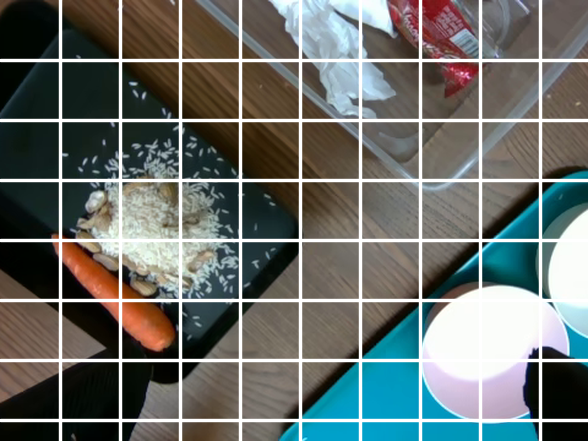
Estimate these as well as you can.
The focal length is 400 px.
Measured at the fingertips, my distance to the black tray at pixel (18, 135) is 36.2cm.
